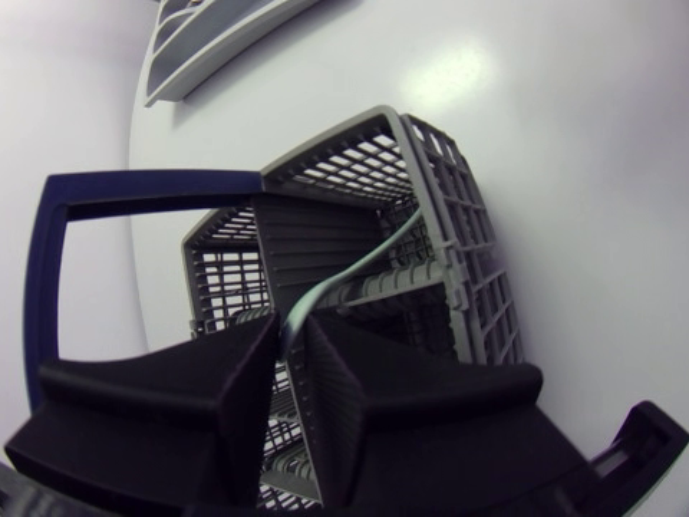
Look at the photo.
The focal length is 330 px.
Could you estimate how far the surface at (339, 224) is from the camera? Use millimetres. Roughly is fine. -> 181
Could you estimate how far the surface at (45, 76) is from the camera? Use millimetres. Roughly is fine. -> 426
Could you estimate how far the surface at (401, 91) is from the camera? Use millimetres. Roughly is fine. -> 218
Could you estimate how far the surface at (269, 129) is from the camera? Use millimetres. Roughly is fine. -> 301
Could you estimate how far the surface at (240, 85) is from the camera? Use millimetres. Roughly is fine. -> 327
